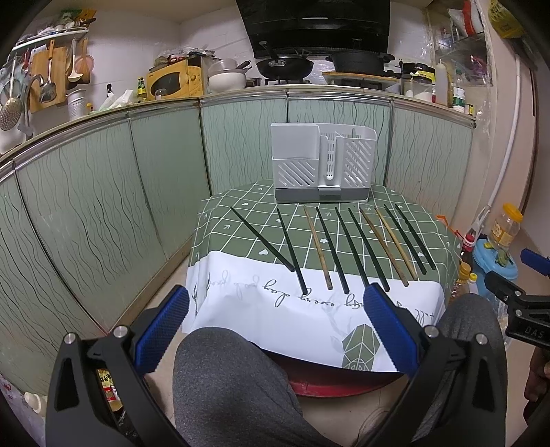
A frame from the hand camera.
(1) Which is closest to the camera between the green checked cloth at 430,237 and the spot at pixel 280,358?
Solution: spot at pixel 280,358
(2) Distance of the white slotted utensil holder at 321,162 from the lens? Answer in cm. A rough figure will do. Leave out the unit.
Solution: 45
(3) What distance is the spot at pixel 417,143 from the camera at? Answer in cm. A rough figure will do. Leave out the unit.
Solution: 70
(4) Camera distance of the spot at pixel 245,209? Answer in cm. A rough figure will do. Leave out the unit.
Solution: 48
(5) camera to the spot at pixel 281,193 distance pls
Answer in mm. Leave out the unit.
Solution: 487
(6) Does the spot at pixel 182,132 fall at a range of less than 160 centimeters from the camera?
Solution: yes
